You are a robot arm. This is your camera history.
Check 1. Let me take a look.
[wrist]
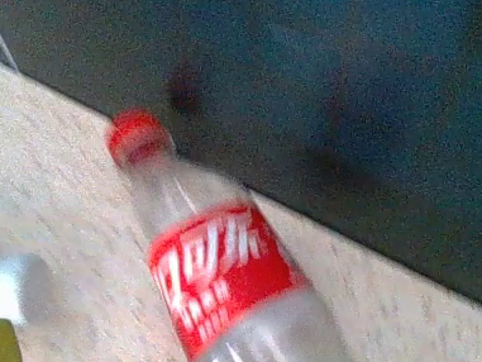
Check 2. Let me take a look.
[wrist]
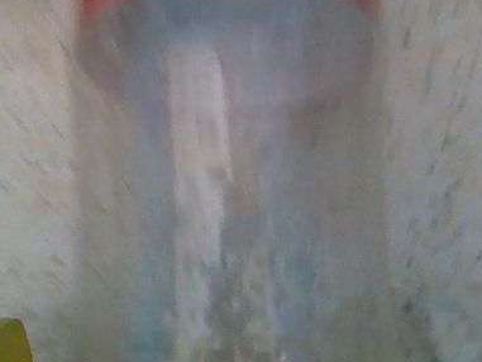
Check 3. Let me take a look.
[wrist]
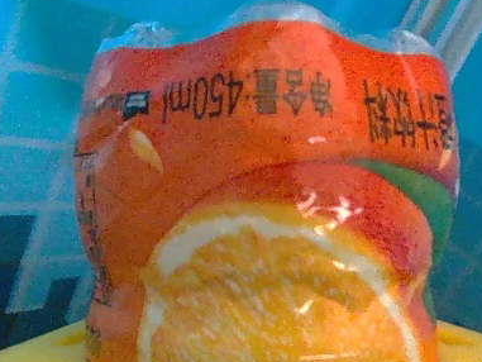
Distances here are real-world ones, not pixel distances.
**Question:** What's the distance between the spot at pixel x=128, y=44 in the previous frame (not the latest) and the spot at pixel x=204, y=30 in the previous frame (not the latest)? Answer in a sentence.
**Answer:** Going straight from the spot at pixel x=128, y=44 in the previous frame (not the latest) to the spot at pixel x=204, y=30 in the previous frame (not the latest) covers 2.1 centimeters.

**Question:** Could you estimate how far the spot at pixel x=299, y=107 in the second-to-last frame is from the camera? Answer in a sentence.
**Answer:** Measured from the camera, the spot at pixel x=299, y=107 in the second-to-last frame is 13.5 centimeters away.

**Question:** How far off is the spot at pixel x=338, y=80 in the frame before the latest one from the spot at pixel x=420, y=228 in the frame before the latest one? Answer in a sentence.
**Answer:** Going straight from the spot at pixel x=420, y=228 in the frame before the latest one to the spot at pixel x=338, y=80 in the frame before the latest one covers 4.6 centimeters.

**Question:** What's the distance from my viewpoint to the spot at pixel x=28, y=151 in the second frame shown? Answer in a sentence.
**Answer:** The distance from the camera to the spot at pixel x=28, y=151 in the second frame shown is 13.2 centimeters.

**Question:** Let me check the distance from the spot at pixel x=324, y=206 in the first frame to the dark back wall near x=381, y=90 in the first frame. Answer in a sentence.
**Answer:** Going straight from the spot at pixel x=324, y=206 in the first frame to the dark back wall near x=381, y=90 in the first frame covers 9.1 centimeters.

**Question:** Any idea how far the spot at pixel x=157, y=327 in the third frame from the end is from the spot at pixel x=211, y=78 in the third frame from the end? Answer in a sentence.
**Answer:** Going straight from the spot at pixel x=157, y=327 in the third frame from the end to the spot at pixel x=211, y=78 in the third frame from the end covers 12.2 centimeters.

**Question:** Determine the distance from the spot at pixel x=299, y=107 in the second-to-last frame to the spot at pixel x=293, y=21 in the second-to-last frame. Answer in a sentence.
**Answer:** The direct distance between the spot at pixel x=299, y=107 in the second-to-last frame and the spot at pixel x=293, y=21 in the second-to-last frame works out to 2.5 centimeters.

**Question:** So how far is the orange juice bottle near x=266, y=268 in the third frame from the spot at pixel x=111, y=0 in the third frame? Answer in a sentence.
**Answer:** The segment joining the orange juice bottle near x=266, y=268 in the third frame and the spot at pixel x=111, y=0 in the third frame has a length of 18.1 centimeters.

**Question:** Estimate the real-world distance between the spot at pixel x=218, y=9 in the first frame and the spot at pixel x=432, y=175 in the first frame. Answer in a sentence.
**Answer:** The straight-line distance between the spot at pixel x=218, y=9 in the first frame and the spot at pixel x=432, y=175 in the first frame is 10.5 centimeters.

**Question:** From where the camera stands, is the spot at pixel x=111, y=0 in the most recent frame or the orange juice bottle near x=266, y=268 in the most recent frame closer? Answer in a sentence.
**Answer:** For the spot at pixel x=111, y=0 in the most recent frame versus the orange juice bottle near x=266, y=268 in the most recent frame, closer to the camera is the orange juice bottle near x=266, y=268 in the most recent frame.

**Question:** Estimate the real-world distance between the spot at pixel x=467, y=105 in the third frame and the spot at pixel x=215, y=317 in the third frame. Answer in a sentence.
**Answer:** Taking depth into account, the spot at pixel x=467, y=105 in the third frame and the spot at pixel x=215, y=317 in the third frame are 31.5 centimeters apart.

